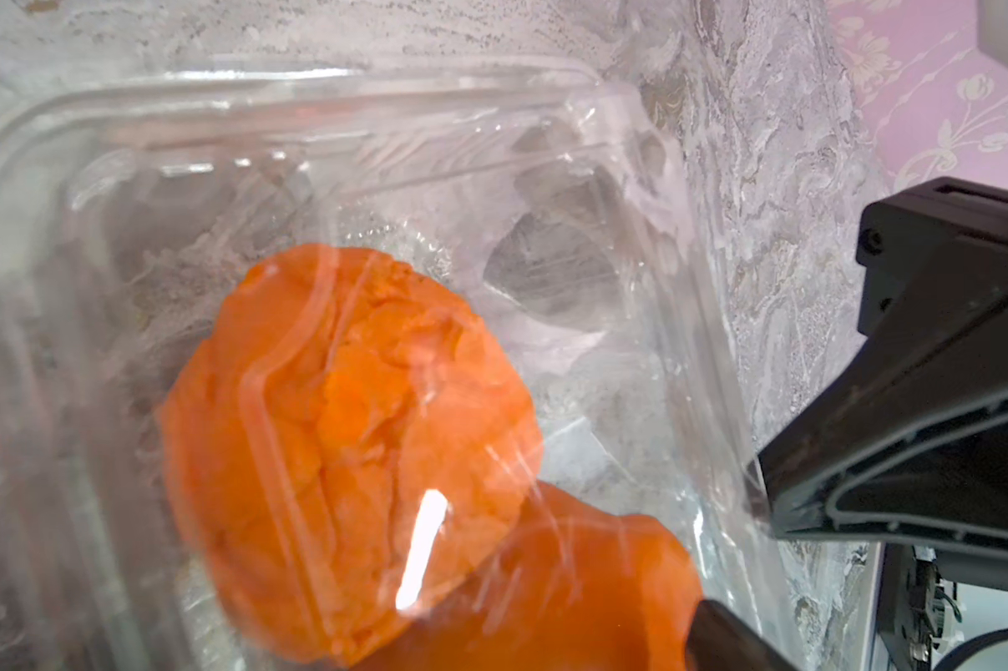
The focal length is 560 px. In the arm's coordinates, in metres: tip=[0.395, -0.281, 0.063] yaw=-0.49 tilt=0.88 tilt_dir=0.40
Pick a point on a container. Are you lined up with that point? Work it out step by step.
Container: pixel (98, 218)
Going straight down, the gripper lands at: (423, 630)
Gap right in the image ≈ -0.048 m
Gap up in the image ≈ 0.072 m
Image right, in the arm's axes = (cos(yaw), sin(yaw)) = (cos(-0.49), sin(-0.49)) = (0.882, -0.471)
Image up, in the arm's axes = (-sin(yaw), cos(yaw)) = (0.471, 0.882)
Move = gap right × image right + gap up × image up = -0.048 × (0.882, -0.471) + 0.072 × (0.471, 0.882) = (-0.008, 0.086) m
Target = tip + move = (0.395, -0.281) + (-0.008, 0.086) = (0.387, -0.195) m
Length of the move = √((-0.008)² + 0.086²) = 0.086 m
Lined up (within 0.02 m)? 0.086 ≥ 0.02, so no
